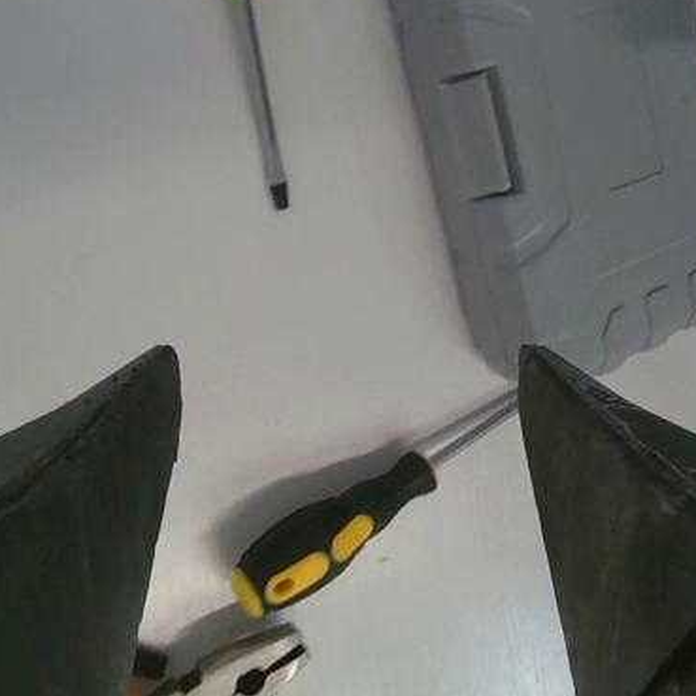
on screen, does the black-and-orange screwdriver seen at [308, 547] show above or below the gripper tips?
Below
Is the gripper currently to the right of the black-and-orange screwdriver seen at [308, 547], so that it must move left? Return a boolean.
True
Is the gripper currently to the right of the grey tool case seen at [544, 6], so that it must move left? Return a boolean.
False
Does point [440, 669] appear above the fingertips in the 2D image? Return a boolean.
False
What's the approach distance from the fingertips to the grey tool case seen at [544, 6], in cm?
15.1
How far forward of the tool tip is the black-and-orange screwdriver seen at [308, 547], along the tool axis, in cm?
0.6
